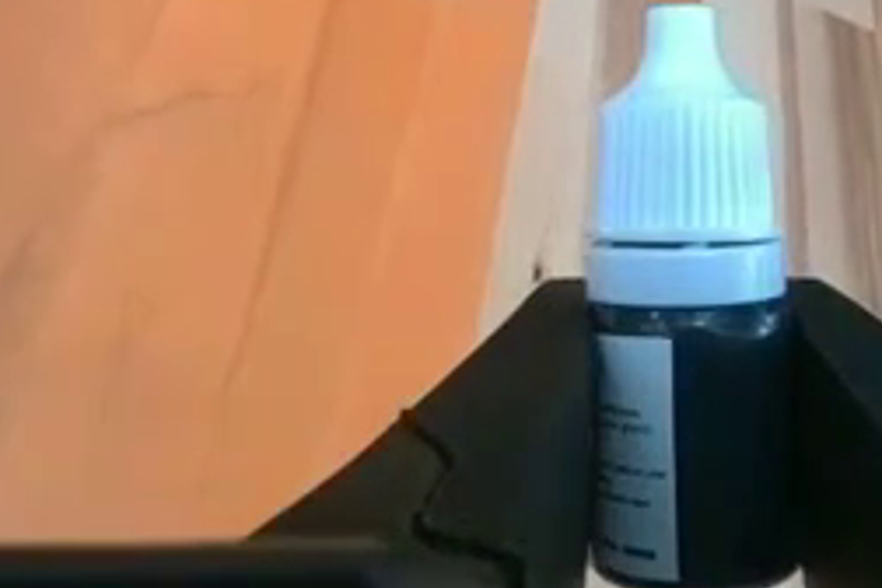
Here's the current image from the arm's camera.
1. What gripper opening do I need for the white cap at 691,187 in metres?
0.014 m
